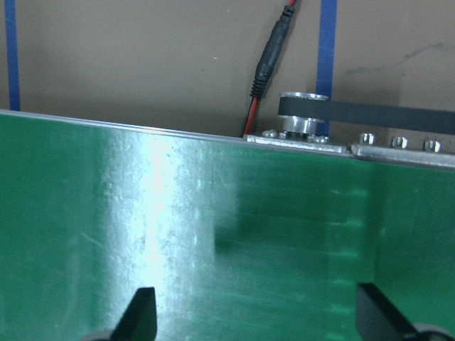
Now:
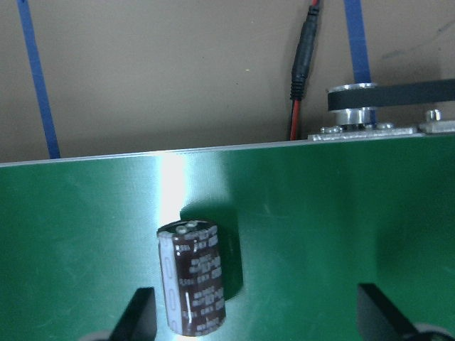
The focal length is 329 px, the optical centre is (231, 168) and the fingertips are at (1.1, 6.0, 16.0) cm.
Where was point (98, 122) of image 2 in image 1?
[62, 81]
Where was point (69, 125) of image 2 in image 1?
[33, 78]
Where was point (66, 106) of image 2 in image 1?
[33, 59]
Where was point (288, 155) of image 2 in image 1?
[221, 150]
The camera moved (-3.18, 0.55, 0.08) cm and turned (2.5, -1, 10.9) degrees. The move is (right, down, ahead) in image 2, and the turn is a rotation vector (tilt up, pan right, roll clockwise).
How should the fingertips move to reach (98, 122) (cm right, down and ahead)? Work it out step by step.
Match in image 1: (62, 81)
Lens distortion: small
Without the rotation = (62, 81) rotated by (-2.5, 1, -10.9) degrees = (59, 129)
Disparity in x = 59 − 98 = -39 px
Pixels from centre = 59 − 231 = -172 px
Depth = (focal length × move right − pixels from centre × move ahead) / disparity = (329 × (-3.18) − (-172) × 0.08) / (-39) = (-1046.22 − (-13.76)) / (-39) = -1032.46 / (-39) = 26.5 cm
Right of the camera = (x − centre x) × depth / focal length = (98 − 231) × 26.5 / 329 = -10.7 cm
Down from the camera = (y − centre y) × depth / focal length = (122 − 168) × 26.5 / 329 = -3.7 cm
Offset = (right, down, depth) − fingertips = (-10.7, -3.7, 26.5) − (1.1, 6.0, 16.0) = (-11.8, -9.7, 10.5) cm
Between the fingers? no
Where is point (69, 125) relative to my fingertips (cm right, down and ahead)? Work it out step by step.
Match in image 1: (33, 78)
Lens distortion: small
Without the rotation = (33, 78) rotated by (-2.5, 1, -10.9) degrees = (31, 132)
Disparity in x = 31 − 69 = -38 px
Pixels from centre = 31 − 231 = -200 px
Depth = (focal length × move right − pixels from centre × move ahead) / disparity = (329 × (-3.18) − (-200) × 0.08) / (-38) = (-1046.22 − (-16)) / (-38) = -1030.22 / (-38) = 27.1 cm
Right of the camera = (x − centre x) × depth / focal length = (69 − 231) × 27.1 / 329 = -13.3 cm
Down from the camera = (y − centre y) × depth / focal length = (125 − 168) × 27.1 / 329 = -3.5 cm
Offset = (right, down, depth) − fingertips = (-13.3, -3.5, 27.1) − (1.1, 6.0, 16.0) = (-14.4, -9.5, 11.1) cm
Between the fingers? no
